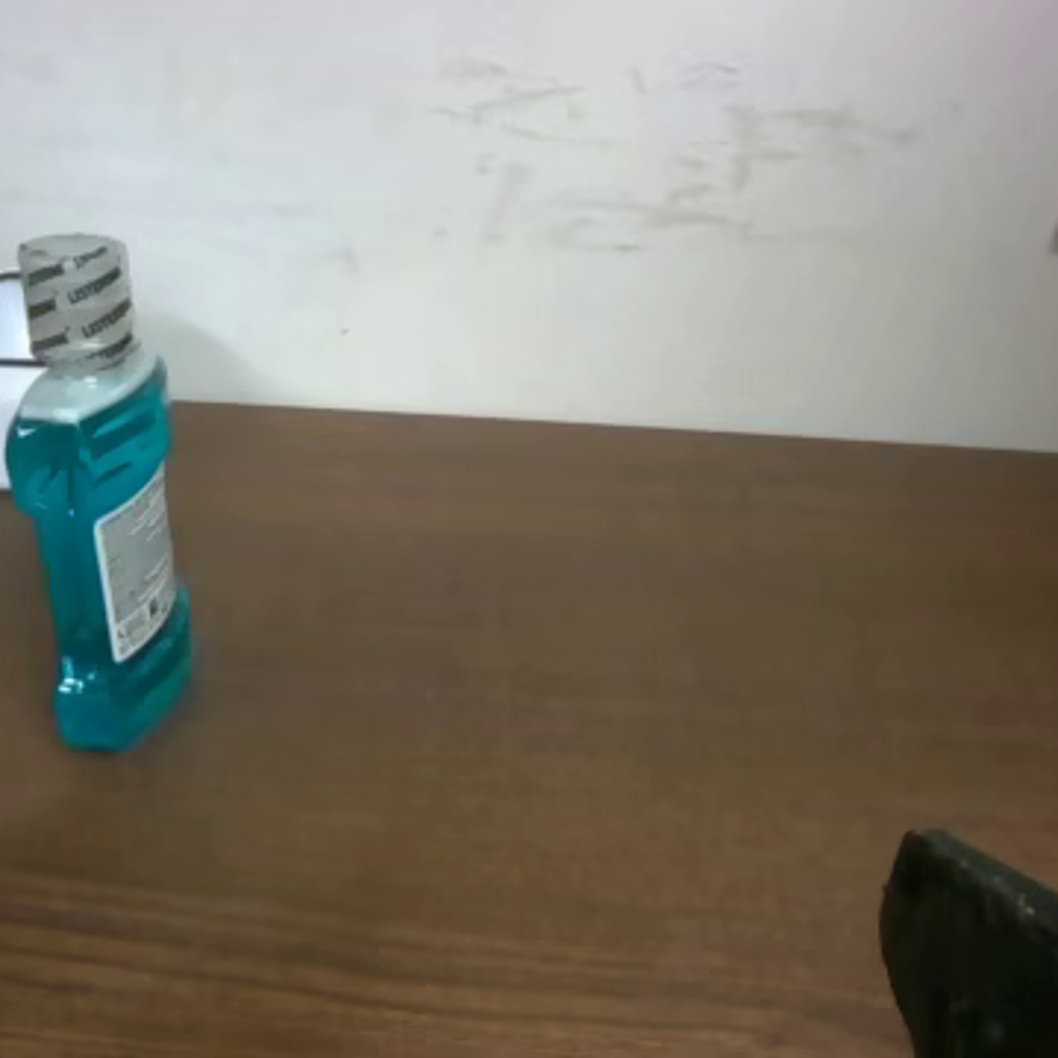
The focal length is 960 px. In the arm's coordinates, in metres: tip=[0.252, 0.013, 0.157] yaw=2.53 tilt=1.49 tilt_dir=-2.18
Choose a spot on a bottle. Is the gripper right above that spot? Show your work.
Bottle: at (89, 436)
Going straight down, the gripper lands: below the image
Offset right in the image ≈ -0.100 m
Offset up in the image ≈ 0.197 m
Image right, in the arm's axes = (cos(yaw), sin(yaw)) = (cos(2.53), sin(2.53)) = (-0.819, 0.574)
Image up, in the arm's axes = (-sin(yaw), cos(yaw)) = (-0.574, -0.819)
Move = offset right × image right + offset up × image up = -0.100 × (-0.819, 0.574) + 0.197 × (-0.574, -0.819) = (-0.031, -0.219) m
New position = tip + move = (0.252, 0.013) + (-0.031, -0.219) = (0.221, -0.206) m
Distance to move = √((-0.031)² + (-0.219)²) = 0.221 m
Lined up (within 0.02 m)? 0.221 ≥ 0.02, so no
